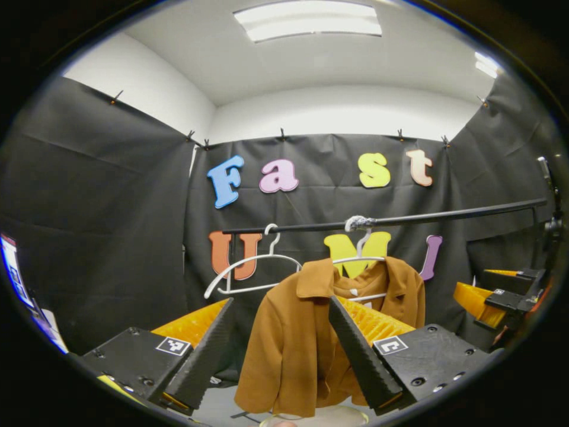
black rail pixel = (440,214)
the spot at (237,218) z distance from camera = 99.2 cm
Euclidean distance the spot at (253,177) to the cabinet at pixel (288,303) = Not in frame
